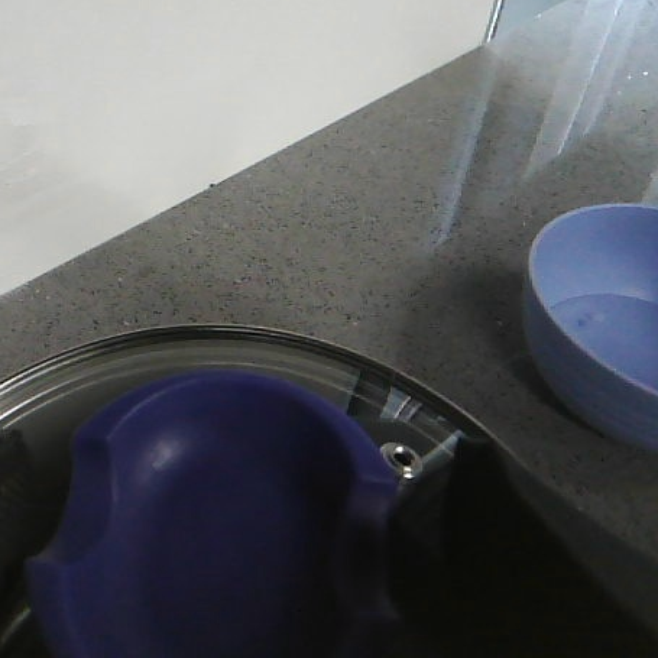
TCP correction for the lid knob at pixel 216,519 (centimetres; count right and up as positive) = -0.4, -0.4
